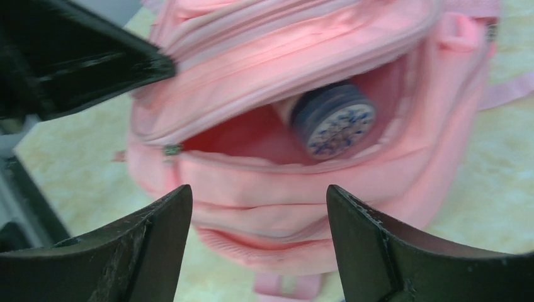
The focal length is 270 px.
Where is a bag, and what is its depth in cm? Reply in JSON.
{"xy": [258, 50], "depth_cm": 16.1}
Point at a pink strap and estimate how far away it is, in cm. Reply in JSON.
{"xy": [267, 282], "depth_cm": 26.2}
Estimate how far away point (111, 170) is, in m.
0.391
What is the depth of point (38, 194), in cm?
42.2
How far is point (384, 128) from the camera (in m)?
0.213
